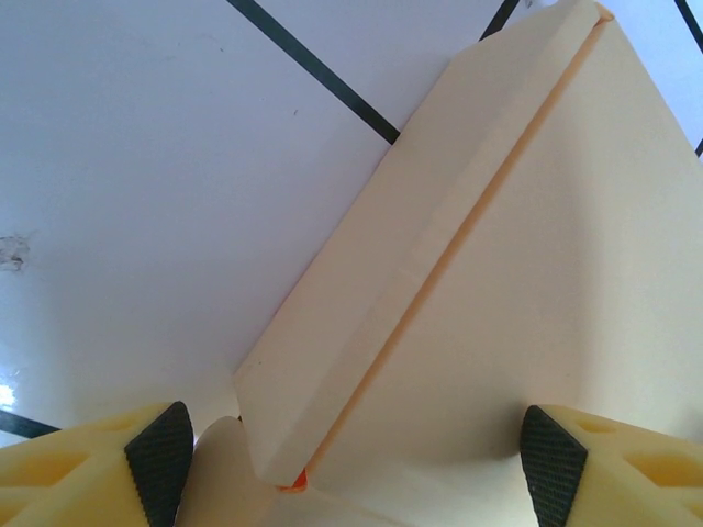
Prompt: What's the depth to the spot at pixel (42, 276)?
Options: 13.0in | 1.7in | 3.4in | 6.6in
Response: 3.4in

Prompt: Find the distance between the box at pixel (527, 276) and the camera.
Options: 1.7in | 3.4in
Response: 3.4in

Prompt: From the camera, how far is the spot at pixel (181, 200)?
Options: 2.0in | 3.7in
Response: 3.7in

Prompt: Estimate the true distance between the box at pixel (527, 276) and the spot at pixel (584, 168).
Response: 1.0in

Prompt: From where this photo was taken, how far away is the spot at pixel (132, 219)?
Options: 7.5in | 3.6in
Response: 3.6in

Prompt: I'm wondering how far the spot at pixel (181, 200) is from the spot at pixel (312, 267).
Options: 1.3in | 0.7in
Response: 1.3in

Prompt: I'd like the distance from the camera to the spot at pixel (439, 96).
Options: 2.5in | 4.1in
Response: 4.1in

